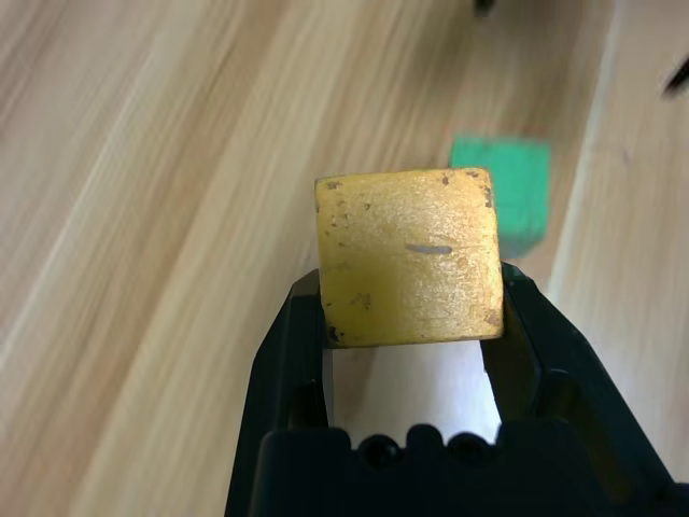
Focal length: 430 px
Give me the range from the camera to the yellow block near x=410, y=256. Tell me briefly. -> 10.3 cm.
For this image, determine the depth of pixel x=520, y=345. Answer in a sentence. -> The camera is 9.2 cm from pixel x=520, y=345.
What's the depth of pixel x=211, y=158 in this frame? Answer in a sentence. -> I'd say 29.0 cm.
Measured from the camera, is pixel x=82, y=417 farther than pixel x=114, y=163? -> Nope
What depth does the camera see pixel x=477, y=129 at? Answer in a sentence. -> Its depth is about 27.4 cm.
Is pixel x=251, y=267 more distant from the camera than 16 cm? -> Yep
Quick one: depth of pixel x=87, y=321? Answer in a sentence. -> Its depth is about 26.6 cm.
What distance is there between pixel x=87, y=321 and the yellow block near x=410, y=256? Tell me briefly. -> Around 24.4 cm, point to point.
